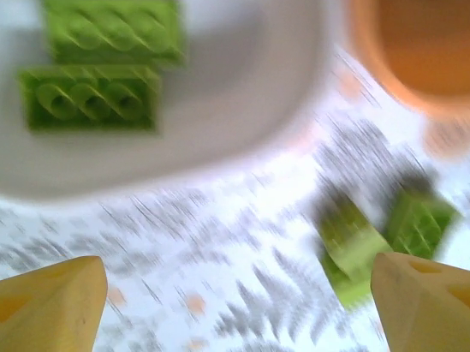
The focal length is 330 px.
Copying the photo's arrangement of the green brick @ x=72, y=97 and the studded green lego @ x=420, y=218 onto a shelf, which side would the green brick @ x=72, y=97 occupy, right or left?
=> Left
Poking the studded green lego @ x=420, y=218 so it drifts away from the green brick @ x=72, y=97: right or left side, as the camera sees it?
=> Left
